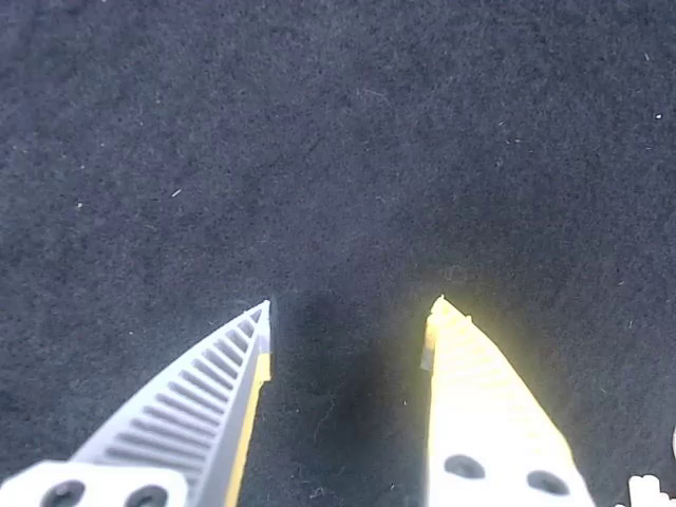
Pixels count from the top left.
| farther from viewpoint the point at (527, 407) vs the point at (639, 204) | the point at (639, 204) |
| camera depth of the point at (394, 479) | 0.17m |
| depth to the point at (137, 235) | 0.14m |
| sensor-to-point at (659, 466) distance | 0.19m |
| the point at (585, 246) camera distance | 0.17m |
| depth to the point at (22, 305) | 0.13m |
